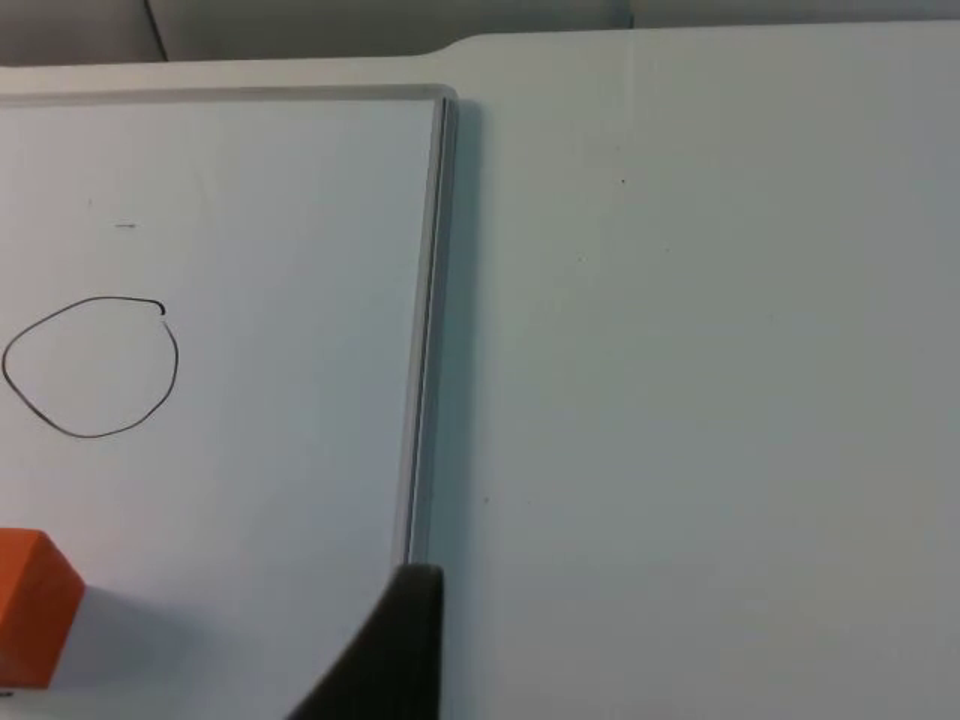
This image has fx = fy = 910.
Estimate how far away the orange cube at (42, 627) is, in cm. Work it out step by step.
Actual size: about 6.7 cm
Opposite edges: (42, 533), (42, 687)
Size in pixels = 687 - 533 = 154 px
Depth = focal length * actual size / size in pixels = 910 * 6.7 / 154 = 39.6 cm
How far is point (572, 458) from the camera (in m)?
0.455
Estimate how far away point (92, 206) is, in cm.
59.3
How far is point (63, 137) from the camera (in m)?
0.647
